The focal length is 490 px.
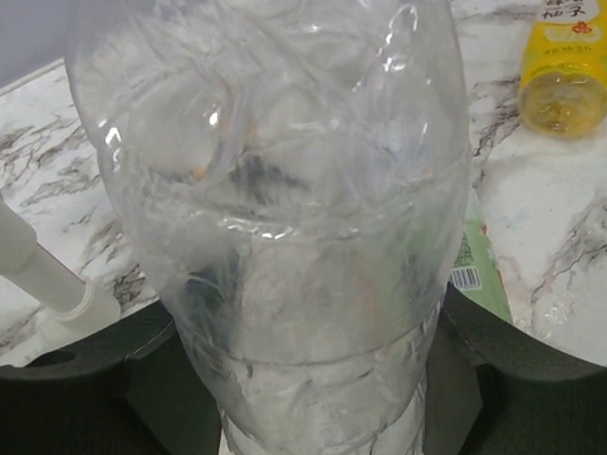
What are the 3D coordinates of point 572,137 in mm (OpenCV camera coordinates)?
(227, -76, 394)

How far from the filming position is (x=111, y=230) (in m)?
0.432

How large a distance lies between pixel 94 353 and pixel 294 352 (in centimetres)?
3.8

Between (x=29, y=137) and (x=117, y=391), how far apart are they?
0.520 m

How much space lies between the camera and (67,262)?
0.423 meters

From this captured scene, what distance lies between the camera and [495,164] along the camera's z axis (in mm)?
394

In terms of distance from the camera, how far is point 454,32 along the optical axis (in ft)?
1.608

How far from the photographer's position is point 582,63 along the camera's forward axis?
35.1 centimetres

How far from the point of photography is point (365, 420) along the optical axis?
0.353ft

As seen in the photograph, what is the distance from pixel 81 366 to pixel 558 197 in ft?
1.239

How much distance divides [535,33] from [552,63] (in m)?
0.057

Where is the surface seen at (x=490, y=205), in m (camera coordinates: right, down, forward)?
(0.148, -0.017, 0.377)

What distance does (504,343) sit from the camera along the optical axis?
7.9 centimetres

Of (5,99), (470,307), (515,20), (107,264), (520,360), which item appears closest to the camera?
(520,360)

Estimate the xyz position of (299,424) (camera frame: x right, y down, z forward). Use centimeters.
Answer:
(-0.1, 4.1, 10.5)

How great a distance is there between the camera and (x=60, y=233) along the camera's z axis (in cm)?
44.0

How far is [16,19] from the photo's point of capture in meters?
0.537

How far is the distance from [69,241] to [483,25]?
442mm

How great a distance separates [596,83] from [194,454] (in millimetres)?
375

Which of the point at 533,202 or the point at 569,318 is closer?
the point at 569,318

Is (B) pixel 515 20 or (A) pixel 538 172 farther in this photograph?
(B) pixel 515 20

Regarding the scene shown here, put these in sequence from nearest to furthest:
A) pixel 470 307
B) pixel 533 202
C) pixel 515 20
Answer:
pixel 470 307 < pixel 533 202 < pixel 515 20

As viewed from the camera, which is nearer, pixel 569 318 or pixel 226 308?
pixel 226 308
